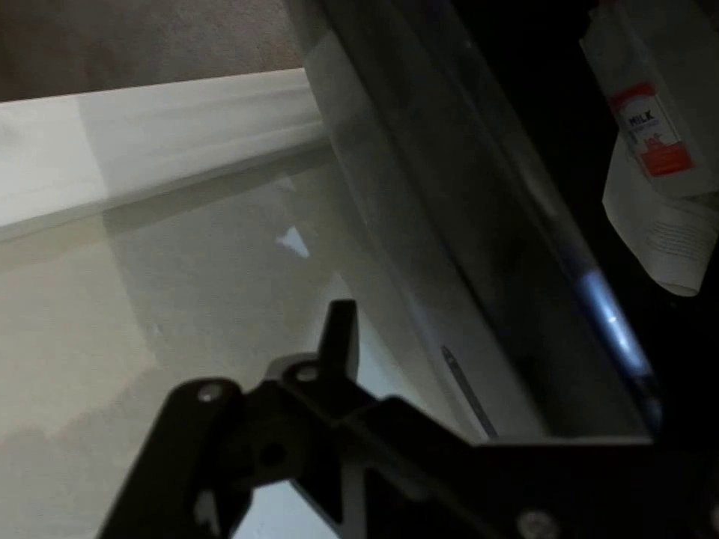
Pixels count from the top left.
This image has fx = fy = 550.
[request] how far is point (79, 236) from point (288, 422) in real life
[reply] 0.198 m.
[request] How far apart, point to point, are point (63, 28) and point (269, 467)?
[reply] 1.351 m.
[request] Of the two, point (16, 135) and point (99, 28), which one is farther back?
[reply] Point (99, 28).
[request] Need to know the nearer one: point (79, 236) or point (269, 467).
[reply] Point (269, 467).
[request] Point (63, 28) is how far from the camera?
[reply] 1.201 m.
[request] Give the depth of point (288, 422) relative to the camera.
[reply] 0.113 m.
